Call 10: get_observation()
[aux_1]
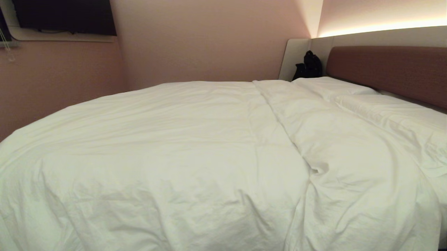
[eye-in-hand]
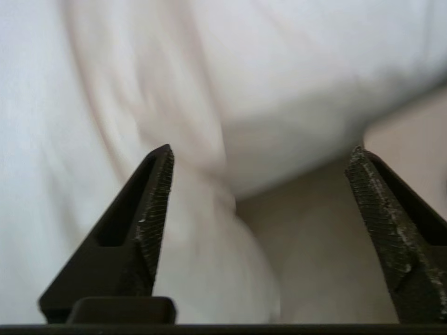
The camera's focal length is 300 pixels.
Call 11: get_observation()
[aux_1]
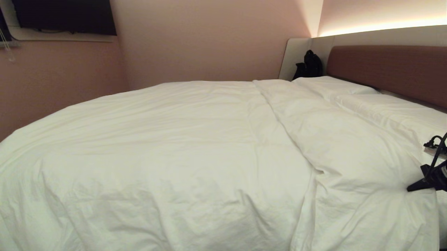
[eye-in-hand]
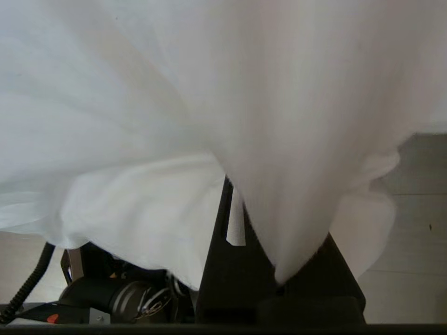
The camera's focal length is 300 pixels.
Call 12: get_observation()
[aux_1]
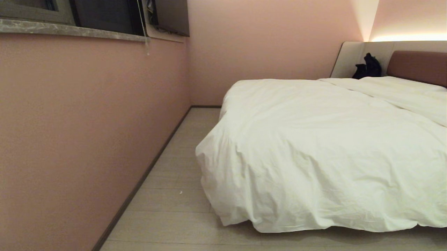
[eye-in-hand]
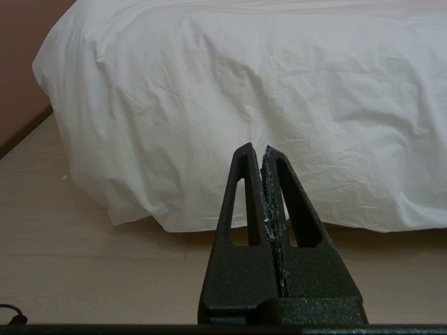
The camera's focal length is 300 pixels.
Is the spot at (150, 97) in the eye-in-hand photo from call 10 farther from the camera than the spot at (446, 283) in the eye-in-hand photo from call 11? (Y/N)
N

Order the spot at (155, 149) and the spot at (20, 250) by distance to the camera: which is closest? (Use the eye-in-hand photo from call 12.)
The spot at (155, 149)

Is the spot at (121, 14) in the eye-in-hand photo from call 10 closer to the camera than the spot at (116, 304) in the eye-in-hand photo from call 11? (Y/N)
Y

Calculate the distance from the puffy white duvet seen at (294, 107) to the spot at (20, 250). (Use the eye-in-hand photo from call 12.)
89.4 centimeters

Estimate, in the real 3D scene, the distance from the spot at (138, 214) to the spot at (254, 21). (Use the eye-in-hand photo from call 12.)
55.1 centimeters

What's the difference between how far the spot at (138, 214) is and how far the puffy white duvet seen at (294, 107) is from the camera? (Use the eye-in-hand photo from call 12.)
22.3 centimeters

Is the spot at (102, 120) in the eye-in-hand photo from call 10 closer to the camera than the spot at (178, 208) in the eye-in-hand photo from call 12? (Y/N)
Y

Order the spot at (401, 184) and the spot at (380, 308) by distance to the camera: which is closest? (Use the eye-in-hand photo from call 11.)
The spot at (401, 184)

